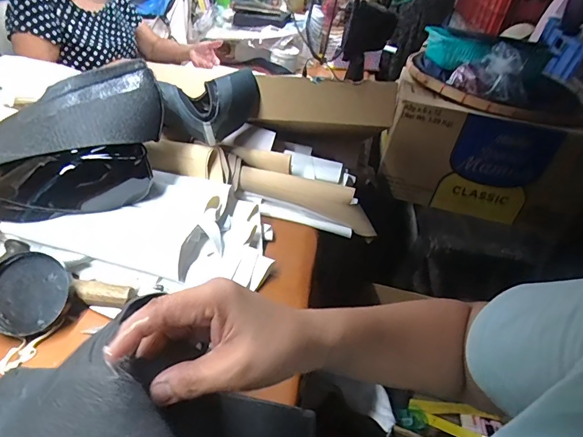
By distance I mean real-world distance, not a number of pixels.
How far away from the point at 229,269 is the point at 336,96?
1.078 feet

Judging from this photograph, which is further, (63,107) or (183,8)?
(183,8)

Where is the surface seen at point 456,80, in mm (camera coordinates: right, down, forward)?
(379, -319, 972)

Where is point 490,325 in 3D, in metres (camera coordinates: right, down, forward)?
(0.162, 0.088, 0.347)

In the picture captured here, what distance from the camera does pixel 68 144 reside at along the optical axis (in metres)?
0.466

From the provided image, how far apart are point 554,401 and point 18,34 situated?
1.138m

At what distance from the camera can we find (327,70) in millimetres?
1306

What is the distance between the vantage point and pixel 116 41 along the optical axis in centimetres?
103.3

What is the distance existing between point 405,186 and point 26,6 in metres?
1.001

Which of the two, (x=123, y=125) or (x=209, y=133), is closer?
(x=123, y=125)

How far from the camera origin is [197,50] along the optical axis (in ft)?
3.684

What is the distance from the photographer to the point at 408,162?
1.041 meters

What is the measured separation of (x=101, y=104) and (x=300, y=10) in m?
1.372

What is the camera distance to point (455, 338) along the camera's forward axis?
386 mm

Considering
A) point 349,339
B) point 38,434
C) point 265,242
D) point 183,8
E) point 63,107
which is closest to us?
point 38,434

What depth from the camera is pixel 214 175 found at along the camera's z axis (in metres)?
0.586

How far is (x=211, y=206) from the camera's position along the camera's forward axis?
540 mm

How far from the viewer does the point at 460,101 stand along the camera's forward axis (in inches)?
37.22

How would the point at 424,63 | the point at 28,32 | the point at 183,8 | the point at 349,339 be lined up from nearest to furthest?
the point at 349,339, the point at 28,32, the point at 424,63, the point at 183,8

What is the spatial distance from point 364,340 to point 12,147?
462 millimetres

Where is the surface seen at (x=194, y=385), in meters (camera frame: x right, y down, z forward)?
(-0.061, 0.105, 0.249)

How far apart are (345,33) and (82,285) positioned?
83.4 centimetres

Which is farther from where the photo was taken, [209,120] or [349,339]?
[209,120]
